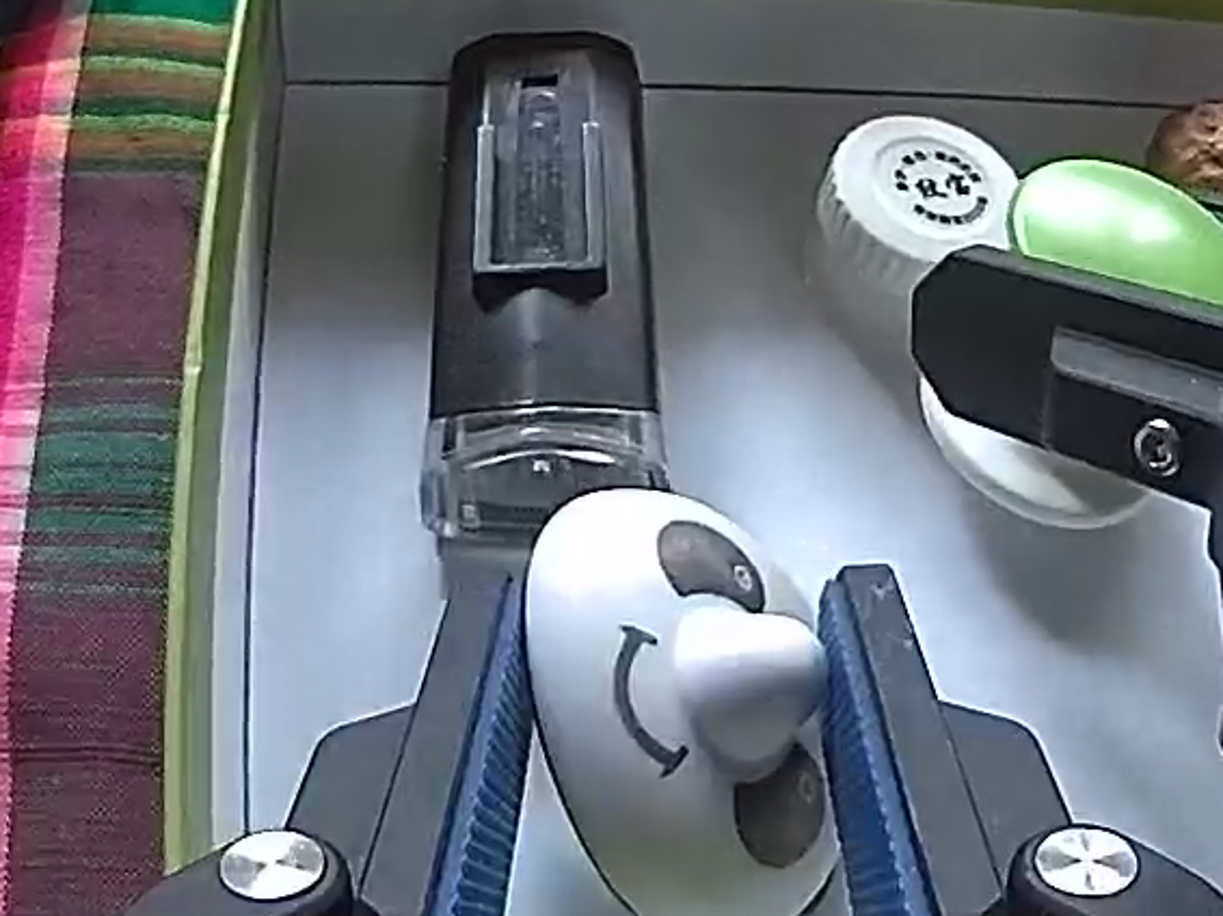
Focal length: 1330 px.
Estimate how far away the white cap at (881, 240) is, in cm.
18.5
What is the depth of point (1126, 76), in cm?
20.8
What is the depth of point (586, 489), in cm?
13.7
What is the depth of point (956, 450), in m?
0.161
